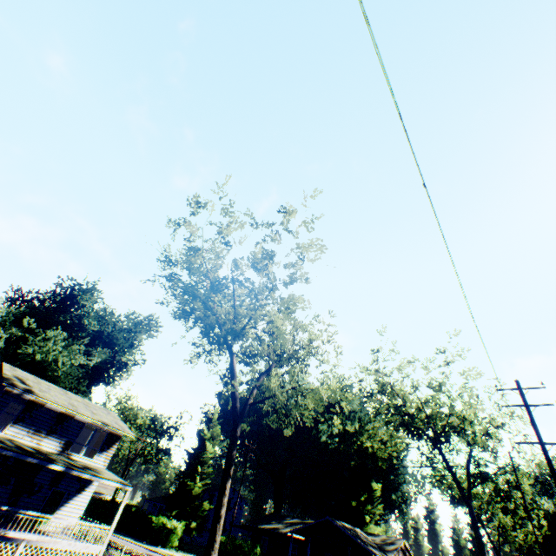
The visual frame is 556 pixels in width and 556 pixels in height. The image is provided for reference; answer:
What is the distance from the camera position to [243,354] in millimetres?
26672

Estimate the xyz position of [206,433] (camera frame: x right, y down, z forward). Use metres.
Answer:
(-12.59, 27.40, 48.84)

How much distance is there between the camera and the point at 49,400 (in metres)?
21.4

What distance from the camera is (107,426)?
25.1 metres

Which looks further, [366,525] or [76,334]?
[366,525]

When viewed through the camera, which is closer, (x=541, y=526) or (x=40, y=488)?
(x=40, y=488)

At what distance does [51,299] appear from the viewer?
150 ft

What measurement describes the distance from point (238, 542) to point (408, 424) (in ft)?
84.0

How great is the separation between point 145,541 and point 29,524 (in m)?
24.7

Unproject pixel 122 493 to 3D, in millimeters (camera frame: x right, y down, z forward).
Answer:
(-40668, 56301, 72500)

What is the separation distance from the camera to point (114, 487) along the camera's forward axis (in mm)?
72188

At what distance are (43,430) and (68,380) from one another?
1781cm

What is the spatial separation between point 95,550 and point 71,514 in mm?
5066

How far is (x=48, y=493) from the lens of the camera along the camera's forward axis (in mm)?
20859

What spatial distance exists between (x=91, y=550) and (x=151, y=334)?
31.1 meters

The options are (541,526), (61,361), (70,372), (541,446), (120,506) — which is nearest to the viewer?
(541,446)

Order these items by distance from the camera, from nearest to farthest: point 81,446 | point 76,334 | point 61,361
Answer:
point 81,446
point 61,361
point 76,334

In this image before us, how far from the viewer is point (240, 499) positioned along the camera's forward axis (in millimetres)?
62812

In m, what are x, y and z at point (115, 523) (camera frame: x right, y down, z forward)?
(-11.50, 17.33, 19.62)

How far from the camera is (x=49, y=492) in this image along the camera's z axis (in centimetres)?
2092

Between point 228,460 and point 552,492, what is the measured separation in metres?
85.5

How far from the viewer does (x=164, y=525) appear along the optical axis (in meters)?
37.4

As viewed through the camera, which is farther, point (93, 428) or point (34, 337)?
point (34, 337)
